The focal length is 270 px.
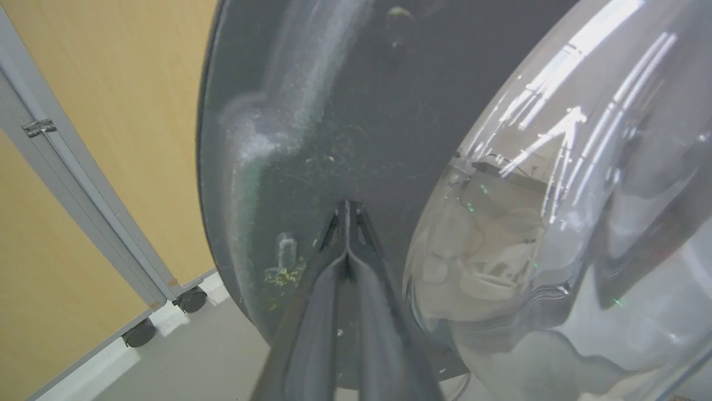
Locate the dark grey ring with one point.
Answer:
(334,111)

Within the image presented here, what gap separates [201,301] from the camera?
718mm

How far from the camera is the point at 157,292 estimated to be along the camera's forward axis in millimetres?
654

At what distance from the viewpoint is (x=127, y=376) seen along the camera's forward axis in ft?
1.90

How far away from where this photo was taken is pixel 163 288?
0.66 metres

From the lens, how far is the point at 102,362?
610 mm

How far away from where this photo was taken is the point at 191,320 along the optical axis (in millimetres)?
687

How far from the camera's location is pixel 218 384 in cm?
55.5
